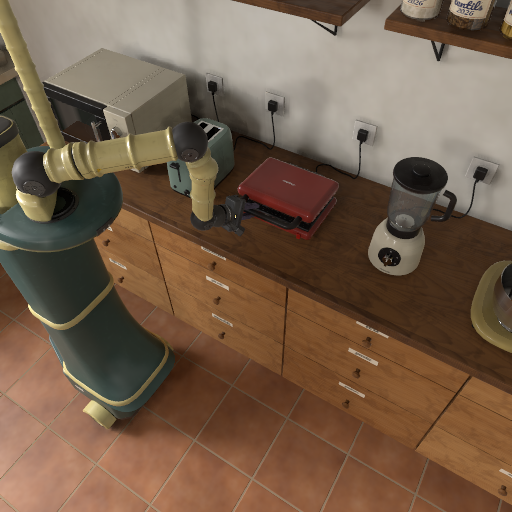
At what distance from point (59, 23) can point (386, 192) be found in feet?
5.706

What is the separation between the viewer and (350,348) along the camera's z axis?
1.621 meters

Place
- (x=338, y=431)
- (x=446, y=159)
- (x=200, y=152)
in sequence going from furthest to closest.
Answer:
(x=338, y=431), (x=446, y=159), (x=200, y=152)

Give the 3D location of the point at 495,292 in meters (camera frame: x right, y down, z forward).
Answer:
(0.666, 0.101, 1.273)

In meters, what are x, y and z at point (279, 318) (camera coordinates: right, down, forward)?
(0.090, 0.239, 1.753)

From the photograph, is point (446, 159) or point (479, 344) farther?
point (446, 159)

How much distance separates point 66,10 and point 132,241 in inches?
44.18

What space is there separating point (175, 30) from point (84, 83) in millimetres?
421

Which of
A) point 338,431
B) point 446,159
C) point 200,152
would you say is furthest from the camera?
point 338,431

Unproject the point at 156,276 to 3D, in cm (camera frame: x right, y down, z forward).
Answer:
(-45.8, 9.4, 211.1)

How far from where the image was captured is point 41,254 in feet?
4.449

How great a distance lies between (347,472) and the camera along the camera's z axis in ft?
6.321

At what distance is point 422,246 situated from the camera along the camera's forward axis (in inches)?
56.54

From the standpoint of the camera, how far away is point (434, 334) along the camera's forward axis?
1.359 metres

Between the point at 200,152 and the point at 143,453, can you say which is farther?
the point at 143,453

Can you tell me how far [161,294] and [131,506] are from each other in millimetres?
906

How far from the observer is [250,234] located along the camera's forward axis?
64.24 inches

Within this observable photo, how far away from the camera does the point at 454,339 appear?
1347mm

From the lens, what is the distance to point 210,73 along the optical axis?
1.895 metres

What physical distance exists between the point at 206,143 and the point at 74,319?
0.851m

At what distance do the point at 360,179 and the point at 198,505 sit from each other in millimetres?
1464

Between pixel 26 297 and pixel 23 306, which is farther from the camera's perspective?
pixel 23 306

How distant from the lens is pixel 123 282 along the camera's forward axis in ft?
7.840
